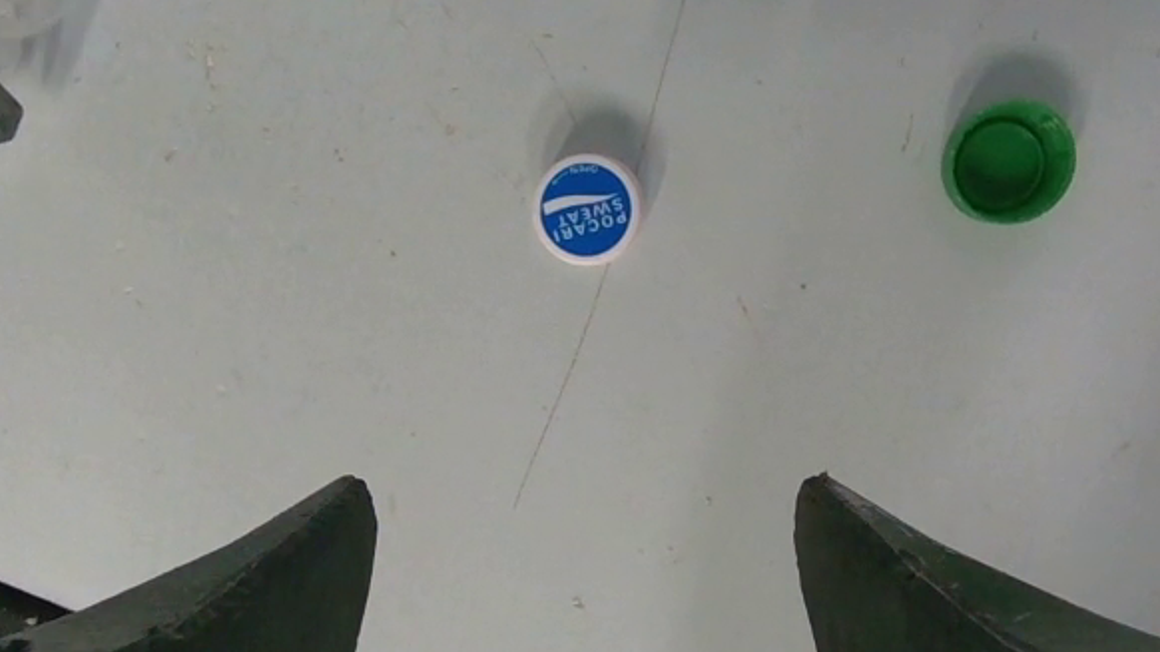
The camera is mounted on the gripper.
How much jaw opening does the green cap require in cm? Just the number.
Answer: 3.2
